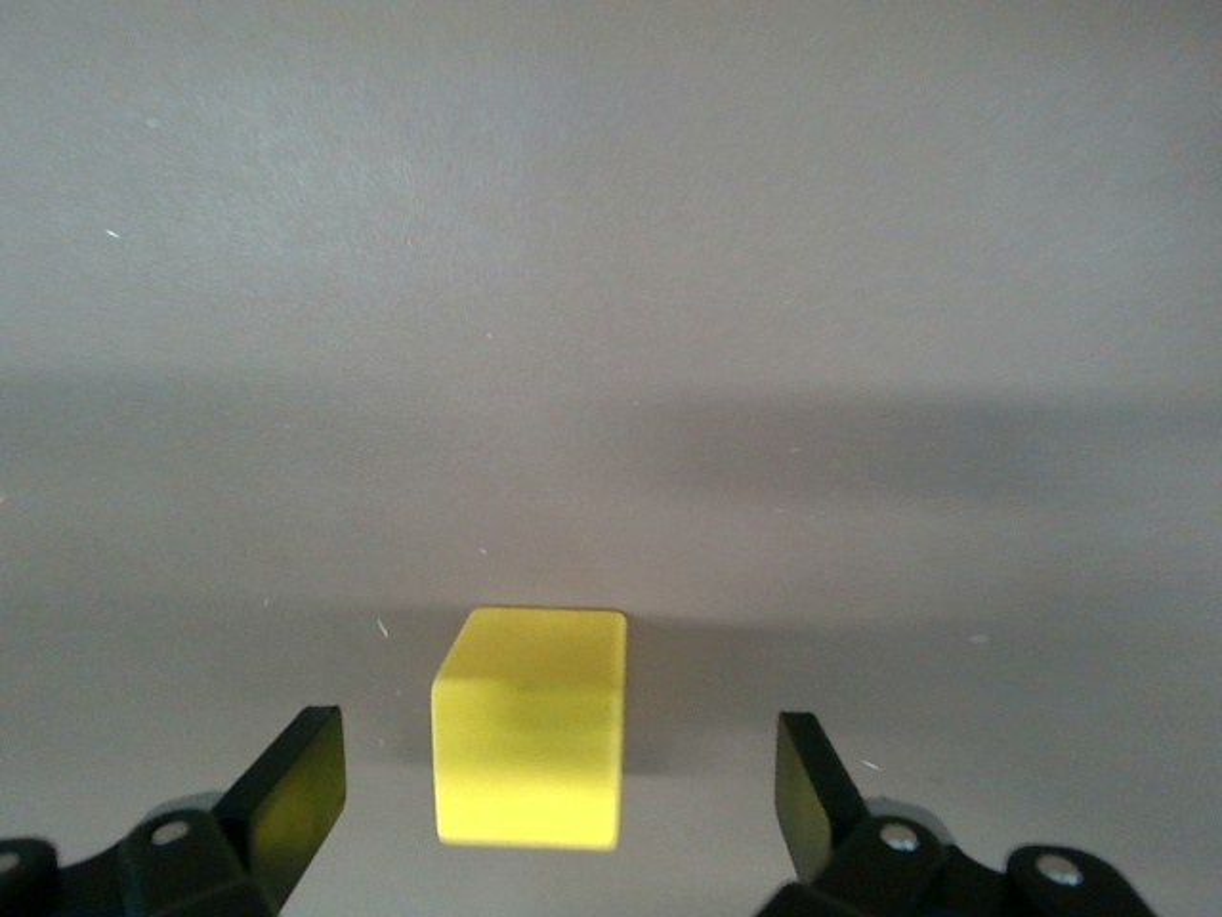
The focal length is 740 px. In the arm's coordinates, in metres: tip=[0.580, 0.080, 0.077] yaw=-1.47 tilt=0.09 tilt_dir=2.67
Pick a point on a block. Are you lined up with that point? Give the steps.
Block: at (527, 686)
Spot straight below the gripper: (582, 650)
Offset right in the image ≈ -0.013 m
Offset up in the image ≈ -0.004 m
Image right, in the arm's axes = (cos(yaw), sin(yaw)) = (cos(-1.47), sin(-1.47)) = (0.101, -0.995)
Image up, in the arm's axes = (-sin(yaw), cos(yaw)) = (0.995, 0.101)
Move = offset right * image right + offset up * image up = -0.013 * (0.101, -0.995) + (-0.004) * (0.995, 0.101) = (-0.005, 0.013) m
Target = tip + move = (0.580, 0.080) + (-0.005, 0.013) = (0.575, 0.093) m
Length of the move = sqrt((-0.005)^2 + 0.013^2) = 0.014 m
Lined up (within 0.02 m)? 0.014 < 0.02, so yes
